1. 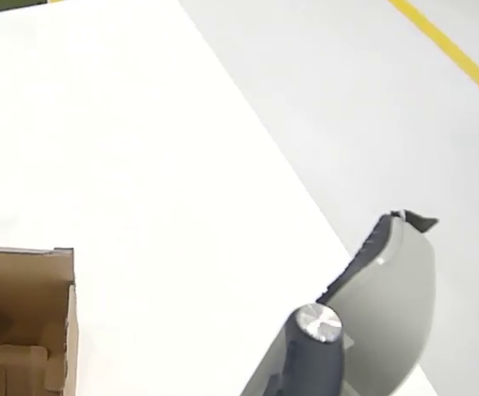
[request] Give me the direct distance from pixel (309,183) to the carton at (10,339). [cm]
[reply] Roughly 106.4 cm
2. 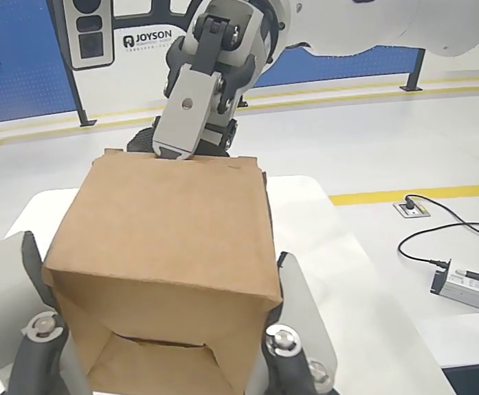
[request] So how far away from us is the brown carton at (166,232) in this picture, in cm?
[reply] Roughly 11.9 cm
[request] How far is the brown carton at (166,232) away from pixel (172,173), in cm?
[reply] Roughly 3.6 cm
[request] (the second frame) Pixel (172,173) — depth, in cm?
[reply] Roughly 14.7 cm
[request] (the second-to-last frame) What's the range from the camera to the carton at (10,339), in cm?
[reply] Roughly 29.1 cm
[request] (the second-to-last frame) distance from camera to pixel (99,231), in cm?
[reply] Roughly 36.5 cm
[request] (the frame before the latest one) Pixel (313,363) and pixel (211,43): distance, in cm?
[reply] Roughly 147.1 cm
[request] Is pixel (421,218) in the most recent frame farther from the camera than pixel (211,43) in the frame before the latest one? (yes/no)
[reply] Yes
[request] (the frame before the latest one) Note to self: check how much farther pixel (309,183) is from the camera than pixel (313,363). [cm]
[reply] Roughly 119.9 cm
